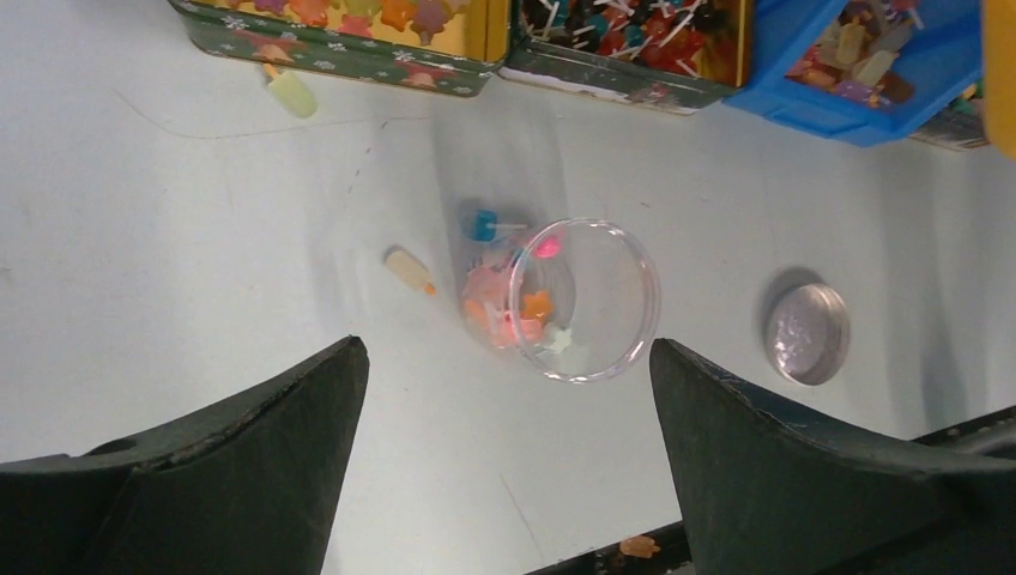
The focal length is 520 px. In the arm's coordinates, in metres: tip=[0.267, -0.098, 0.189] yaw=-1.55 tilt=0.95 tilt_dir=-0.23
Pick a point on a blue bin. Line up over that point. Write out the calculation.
Blue bin: pixel (939, 65)
Spot straight below the gripper: (409, 324)
Offset right in the picture ~ 0.368 m
Offset up in the picture ~ 0.184 m
Picture right, in the arm's axes = (cos(yaw), sin(yaw)) = (cos(-1.55), sin(-1.55)) = (0.021, -1.000)
Picture up, in the arm's axes = (-sin(yaw), cos(yaw)) = (1.000, 0.021)
Move = offset right * picture right + offset up * picture up = 0.368 * (0.021, -1.000) + 0.184 * (1.000, 0.021) = (0.192, -0.364) m
New position = tip + move = (0.267, -0.098) + (0.192, -0.364) = (0.459, -0.462) m
Length of the move = sqrt(0.192**2 + (-0.364)**2) = 0.412 m
Lined up before the move (within 0.02 m)? 0.412 >= 0.02, so no
